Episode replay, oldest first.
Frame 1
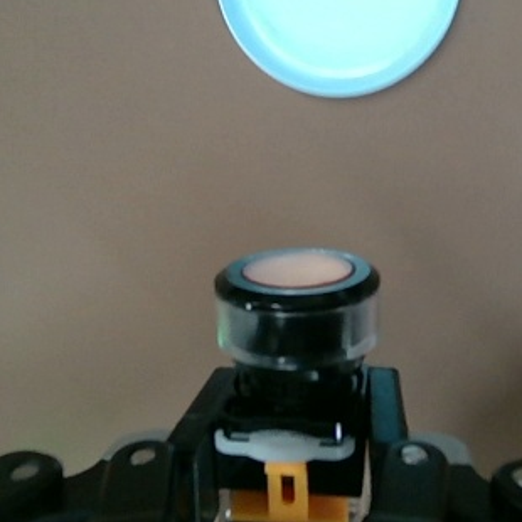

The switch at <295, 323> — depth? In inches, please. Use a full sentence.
The switch at <295, 323> appears at a camera distance of 5.1 inches.
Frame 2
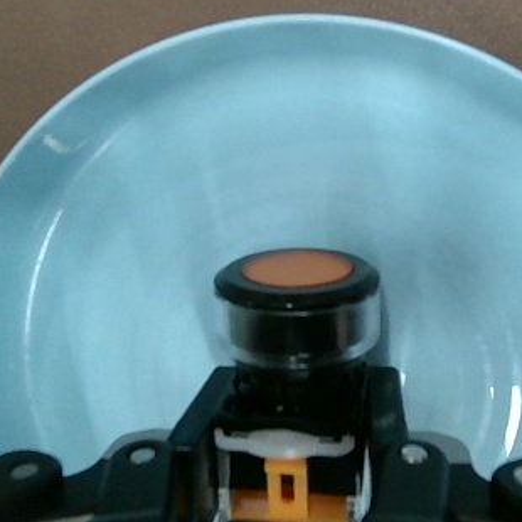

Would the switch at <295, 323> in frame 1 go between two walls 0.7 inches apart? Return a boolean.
False
